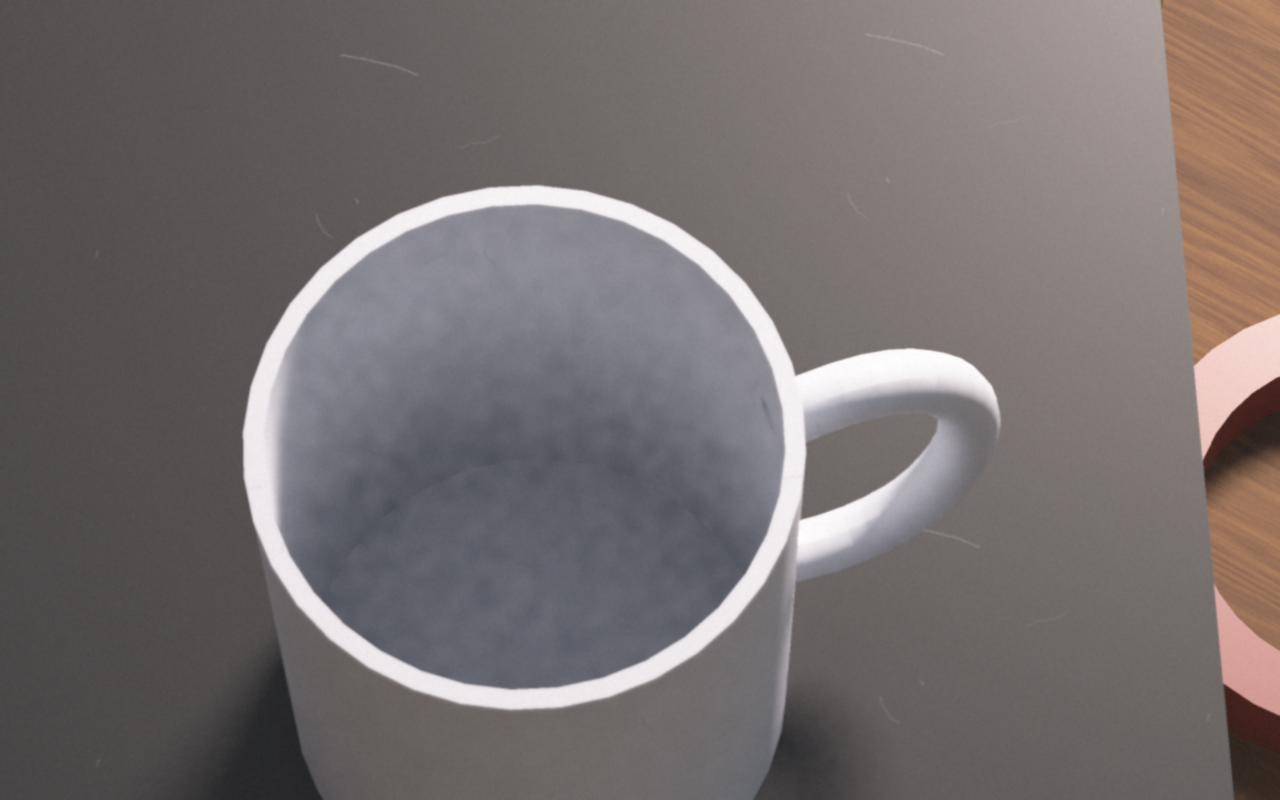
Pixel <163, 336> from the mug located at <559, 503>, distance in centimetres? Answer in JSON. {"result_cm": 7.8}
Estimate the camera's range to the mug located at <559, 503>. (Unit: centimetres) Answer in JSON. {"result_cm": 85.4}
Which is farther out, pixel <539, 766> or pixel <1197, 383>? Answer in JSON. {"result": "pixel <1197, 383>"}
